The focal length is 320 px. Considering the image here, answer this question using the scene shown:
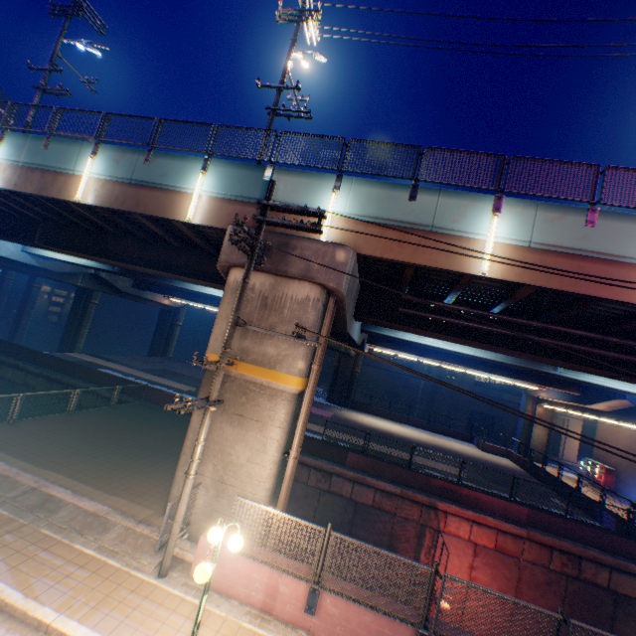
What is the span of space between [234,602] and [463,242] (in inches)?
435

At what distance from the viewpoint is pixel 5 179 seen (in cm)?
1348

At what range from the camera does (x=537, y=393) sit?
32.4m

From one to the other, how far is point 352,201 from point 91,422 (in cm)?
1517

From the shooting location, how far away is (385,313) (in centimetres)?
1322

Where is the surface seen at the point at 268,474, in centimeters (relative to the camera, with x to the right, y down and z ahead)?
(-140, 447, 908)

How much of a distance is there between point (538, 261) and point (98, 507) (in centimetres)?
1433

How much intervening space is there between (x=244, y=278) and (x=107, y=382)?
59.7 ft

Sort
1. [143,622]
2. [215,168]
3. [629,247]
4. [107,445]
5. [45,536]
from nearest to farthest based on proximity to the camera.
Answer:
[143,622] < [45,536] < [629,247] < [215,168] < [107,445]

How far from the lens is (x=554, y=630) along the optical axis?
19.7 ft

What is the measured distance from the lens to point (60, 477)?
995cm

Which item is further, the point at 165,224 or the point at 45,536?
the point at 165,224

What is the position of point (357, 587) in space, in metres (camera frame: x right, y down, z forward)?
(0.89, 6.12, 7.21)

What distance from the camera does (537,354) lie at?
39.3 feet

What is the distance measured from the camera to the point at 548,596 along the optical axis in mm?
14867

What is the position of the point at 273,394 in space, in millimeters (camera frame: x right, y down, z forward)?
(-1300, 2236, 9352)

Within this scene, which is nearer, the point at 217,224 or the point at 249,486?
the point at 249,486

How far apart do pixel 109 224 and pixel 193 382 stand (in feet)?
61.4

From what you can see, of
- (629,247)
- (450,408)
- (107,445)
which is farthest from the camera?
(450,408)

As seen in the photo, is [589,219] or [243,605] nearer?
[243,605]

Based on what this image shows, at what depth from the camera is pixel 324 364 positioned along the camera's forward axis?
168 feet

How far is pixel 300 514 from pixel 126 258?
1623cm

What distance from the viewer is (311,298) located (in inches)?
376
